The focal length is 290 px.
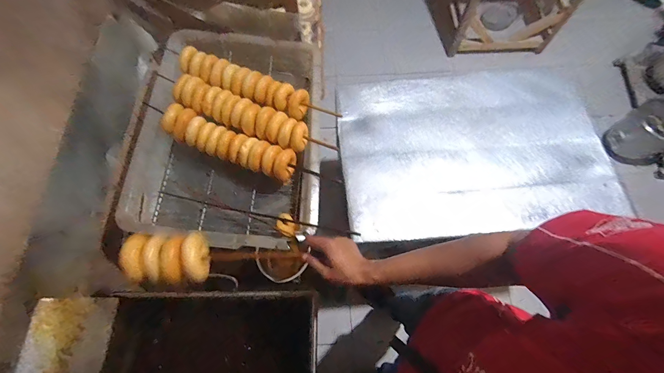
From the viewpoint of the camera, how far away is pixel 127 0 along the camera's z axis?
0.871m

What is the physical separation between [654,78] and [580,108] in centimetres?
149.8

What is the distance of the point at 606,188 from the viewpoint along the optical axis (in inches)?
33.72

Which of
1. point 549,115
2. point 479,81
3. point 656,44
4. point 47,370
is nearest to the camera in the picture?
point 47,370

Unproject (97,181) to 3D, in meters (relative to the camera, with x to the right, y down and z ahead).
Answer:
(-0.618, -0.013, 0.771)

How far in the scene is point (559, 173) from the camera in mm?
879

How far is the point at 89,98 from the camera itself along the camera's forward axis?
2.535 ft

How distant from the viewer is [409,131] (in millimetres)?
955

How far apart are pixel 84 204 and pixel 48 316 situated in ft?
0.847

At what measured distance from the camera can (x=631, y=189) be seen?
165.1cm

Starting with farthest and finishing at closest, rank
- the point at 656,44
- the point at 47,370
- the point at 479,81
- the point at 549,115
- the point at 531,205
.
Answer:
1. the point at 656,44
2. the point at 479,81
3. the point at 549,115
4. the point at 531,205
5. the point at 47,370

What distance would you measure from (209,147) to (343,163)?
39.4 centimetres

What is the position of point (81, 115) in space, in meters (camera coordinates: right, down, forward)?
(-0.641, -0.181, 0.748)

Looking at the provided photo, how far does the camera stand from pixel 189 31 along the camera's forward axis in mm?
891

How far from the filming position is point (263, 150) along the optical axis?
2.584ft

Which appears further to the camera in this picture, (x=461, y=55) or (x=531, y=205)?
(x=461, y=55)

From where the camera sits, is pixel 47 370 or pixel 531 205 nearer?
pixel 47 370

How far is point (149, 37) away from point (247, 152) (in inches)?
21.87

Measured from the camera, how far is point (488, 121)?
3.115 feet

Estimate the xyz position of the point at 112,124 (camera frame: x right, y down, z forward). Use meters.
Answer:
(-0.625, -0.177, 0.832)

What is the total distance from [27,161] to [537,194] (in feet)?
4.152

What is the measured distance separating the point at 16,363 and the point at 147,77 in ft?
2.601

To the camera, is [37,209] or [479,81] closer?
[37,209]
